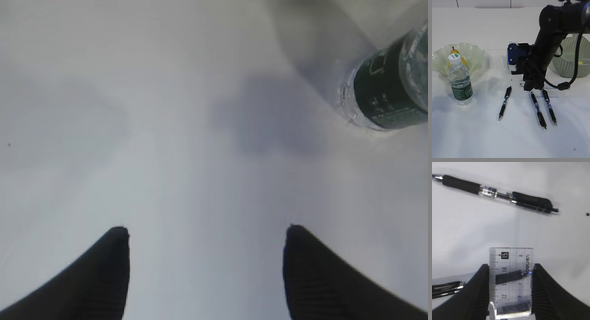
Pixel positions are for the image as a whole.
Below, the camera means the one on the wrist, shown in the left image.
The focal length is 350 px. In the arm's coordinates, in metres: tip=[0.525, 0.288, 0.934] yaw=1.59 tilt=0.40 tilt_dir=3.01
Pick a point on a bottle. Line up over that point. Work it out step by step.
Bottle: pixel (392, 88)
Spot straight below the gripper: (191, 205)
Gap right in the image ≈ 0.120 m
Gap up in the image ≈ 0.078 m
Image right, in the arm's axes = (cos(yaw), sin(yaw)) = (cos(1.59), sin(1.59)) = (-0.019, 1.000)
Image up, in the arm's axes = (-sin(yaw), cos(yaw)) = (-1.000, -0.019)
Move = gap right × image right + gap up × image up = 0.120 × (-0.019, 1.000) + 0.078 × (-1.000, -0.019) = (-0.080, 0.119) m
New position = tip + move = (0.525, 0.288) + (-0.080, 0.119) = (0.445, 0.407) m
Distance to move = √((-0.080)² + 0.119²) = 0.143 m
Lined up before moving (within 0.02 m)? 0.143 ≥ 0.02, so no
